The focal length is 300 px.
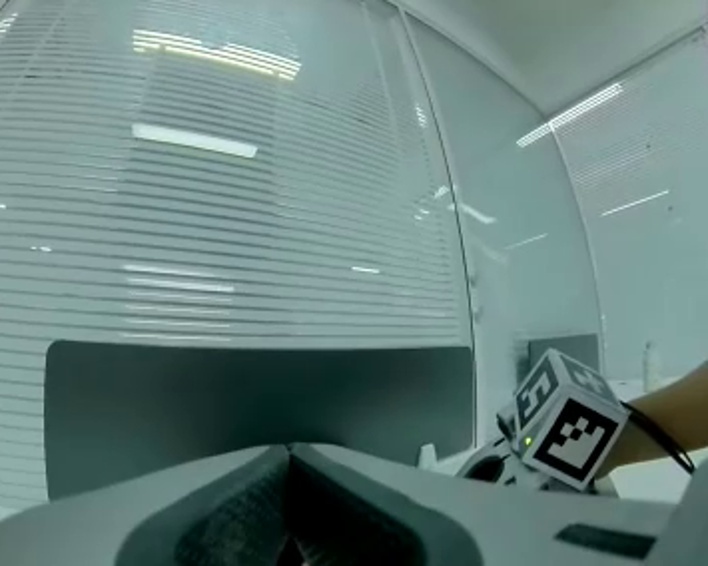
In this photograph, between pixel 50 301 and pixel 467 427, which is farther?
pixel 467 427

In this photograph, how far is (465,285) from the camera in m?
0.788

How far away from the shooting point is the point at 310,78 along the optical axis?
66.6 centimetres

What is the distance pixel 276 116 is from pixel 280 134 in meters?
0.049

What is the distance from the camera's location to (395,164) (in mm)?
750

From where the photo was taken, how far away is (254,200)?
0.513m

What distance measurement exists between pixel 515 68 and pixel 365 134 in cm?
165.6

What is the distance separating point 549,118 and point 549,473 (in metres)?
2.223

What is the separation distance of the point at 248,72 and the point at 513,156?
1.106 metres

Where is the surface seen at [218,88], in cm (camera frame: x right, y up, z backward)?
(-26.6, 41.3, -52.1)

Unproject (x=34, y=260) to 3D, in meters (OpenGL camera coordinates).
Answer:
(-0.452, 0.037, -0.284)

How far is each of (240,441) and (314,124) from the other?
647 mm

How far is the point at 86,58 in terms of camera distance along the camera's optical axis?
0.366 meters

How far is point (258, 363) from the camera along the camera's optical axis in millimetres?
411

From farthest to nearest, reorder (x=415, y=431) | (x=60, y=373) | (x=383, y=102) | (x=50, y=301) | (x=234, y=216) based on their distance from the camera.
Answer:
1. (x=383, y=102)
2. (x=415, y=431)
3. (x=234, y=216)
4. (x=50, y=301)
5. (x=60, y=373)

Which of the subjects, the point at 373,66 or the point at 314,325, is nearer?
the point at 314,325

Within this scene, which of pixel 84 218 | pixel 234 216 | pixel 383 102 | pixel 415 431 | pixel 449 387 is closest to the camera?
pixel 84 218

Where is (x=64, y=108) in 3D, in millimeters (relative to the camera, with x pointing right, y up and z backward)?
(-491, 322, -335)

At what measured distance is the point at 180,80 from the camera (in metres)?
0.477

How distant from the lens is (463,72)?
1183mm

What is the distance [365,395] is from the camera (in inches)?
19.80

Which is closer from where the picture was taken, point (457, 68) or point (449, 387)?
point (449, 387)

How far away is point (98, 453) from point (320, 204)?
1.840 feet
